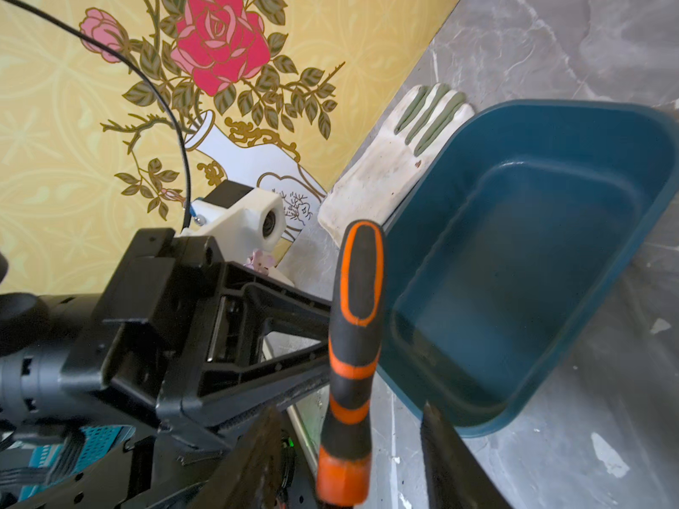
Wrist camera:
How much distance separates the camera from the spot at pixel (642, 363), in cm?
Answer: Roughly 18.1 centimeters
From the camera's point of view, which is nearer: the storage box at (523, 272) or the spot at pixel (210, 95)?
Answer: The storage box at (523, 272)
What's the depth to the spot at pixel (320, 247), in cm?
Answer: Roughly 44.4 centimeters
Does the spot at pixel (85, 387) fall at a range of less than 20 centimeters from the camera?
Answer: Yes
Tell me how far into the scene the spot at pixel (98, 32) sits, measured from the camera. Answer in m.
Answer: Roughly 0.338 meters
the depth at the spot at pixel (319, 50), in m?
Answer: Roughly 0.463 meters
